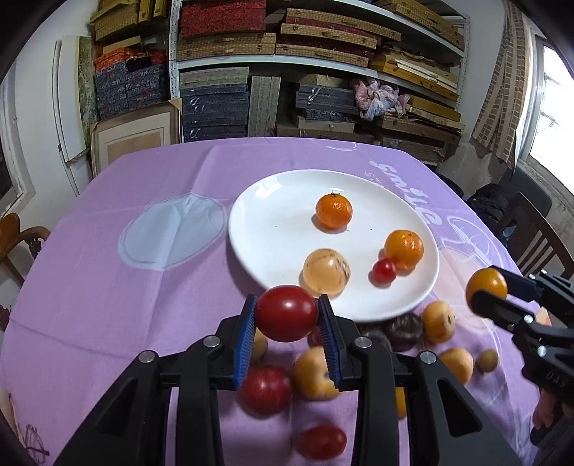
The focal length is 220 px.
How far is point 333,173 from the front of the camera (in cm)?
34.5

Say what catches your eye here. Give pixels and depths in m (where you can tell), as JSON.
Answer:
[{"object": "red tomato", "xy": [286, 313], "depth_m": 0.100}, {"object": "white plate", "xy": [258, 215], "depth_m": 0.283}, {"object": "purple cloth", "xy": [126, 315], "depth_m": 0.177}, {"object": "dark chair", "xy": [531, 233]}]

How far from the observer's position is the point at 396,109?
1.04m

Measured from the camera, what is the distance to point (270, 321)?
100 millimetres

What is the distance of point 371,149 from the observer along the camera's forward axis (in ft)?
1.94

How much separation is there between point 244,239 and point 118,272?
0.561ft

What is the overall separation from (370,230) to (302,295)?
8.46 inches

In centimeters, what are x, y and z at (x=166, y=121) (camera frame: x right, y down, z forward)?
(-66.8, -67.5, 93.8)

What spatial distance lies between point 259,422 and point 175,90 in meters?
1.42

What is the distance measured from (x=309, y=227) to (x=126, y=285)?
24.0cm

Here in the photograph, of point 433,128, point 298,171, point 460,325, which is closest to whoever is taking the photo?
point 460,325

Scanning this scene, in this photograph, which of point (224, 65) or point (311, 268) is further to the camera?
point (224, 65)

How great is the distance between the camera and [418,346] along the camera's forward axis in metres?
0.18

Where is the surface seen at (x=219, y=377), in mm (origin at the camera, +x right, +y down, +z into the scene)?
(-24, 45, 63)

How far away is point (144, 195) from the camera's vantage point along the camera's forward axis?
336 millimetres

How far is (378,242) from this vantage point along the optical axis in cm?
27.4

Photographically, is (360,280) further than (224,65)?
No

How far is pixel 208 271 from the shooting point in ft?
0.76
